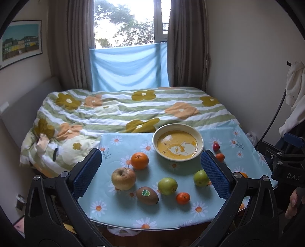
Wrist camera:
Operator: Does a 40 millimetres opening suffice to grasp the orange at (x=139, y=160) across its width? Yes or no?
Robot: no
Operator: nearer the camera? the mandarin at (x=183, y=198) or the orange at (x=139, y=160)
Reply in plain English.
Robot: The mandarin is nearer the lens.
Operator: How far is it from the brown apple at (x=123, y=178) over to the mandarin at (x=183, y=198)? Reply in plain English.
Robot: approx 170 millimetres
